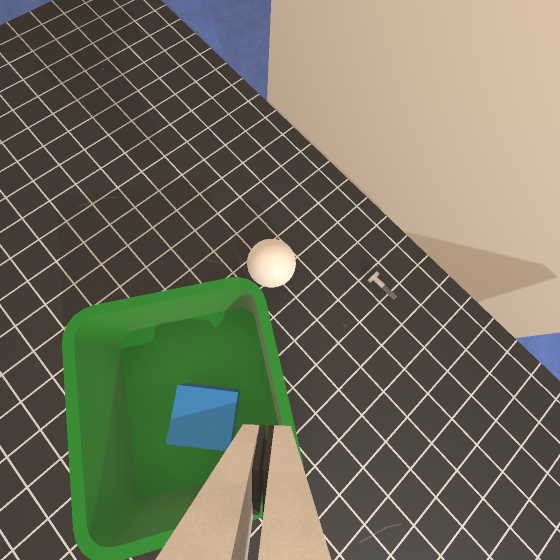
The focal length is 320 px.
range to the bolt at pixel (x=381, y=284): 29.9 cm
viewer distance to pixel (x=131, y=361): 26.9 cm
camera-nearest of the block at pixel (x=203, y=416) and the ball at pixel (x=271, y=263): the block
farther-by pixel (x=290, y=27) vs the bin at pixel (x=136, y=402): 35.0 cm
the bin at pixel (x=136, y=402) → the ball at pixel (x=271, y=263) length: 15.8 cm
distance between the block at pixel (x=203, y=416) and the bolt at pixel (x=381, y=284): 18.9 cm
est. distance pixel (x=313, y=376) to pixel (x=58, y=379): 21.2 cm
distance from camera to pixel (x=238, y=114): 35.0 cm
